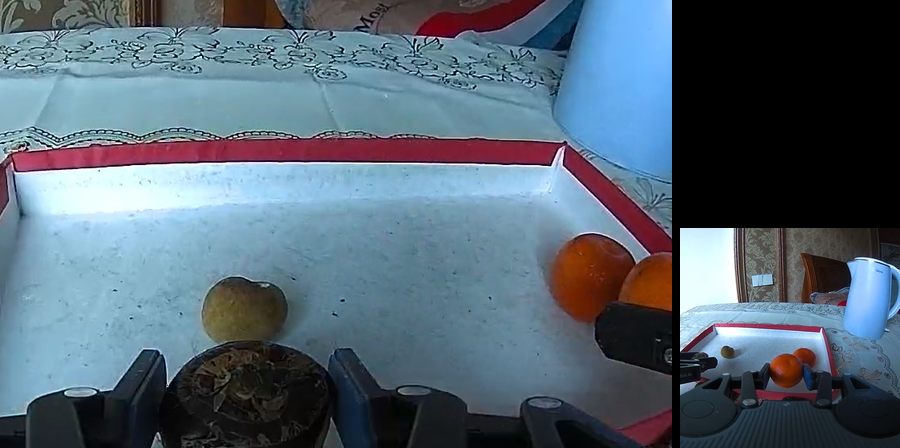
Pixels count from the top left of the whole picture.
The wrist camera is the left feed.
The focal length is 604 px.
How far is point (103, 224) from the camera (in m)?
0.28
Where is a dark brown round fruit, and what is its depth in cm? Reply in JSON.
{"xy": [243, 420], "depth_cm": 12.6}
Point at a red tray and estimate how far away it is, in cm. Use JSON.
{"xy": [284, 153], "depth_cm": 29.8}
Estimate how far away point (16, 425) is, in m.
0.09
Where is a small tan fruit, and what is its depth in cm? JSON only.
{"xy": [243, 311], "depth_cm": 21.0}
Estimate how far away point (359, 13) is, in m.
1.03
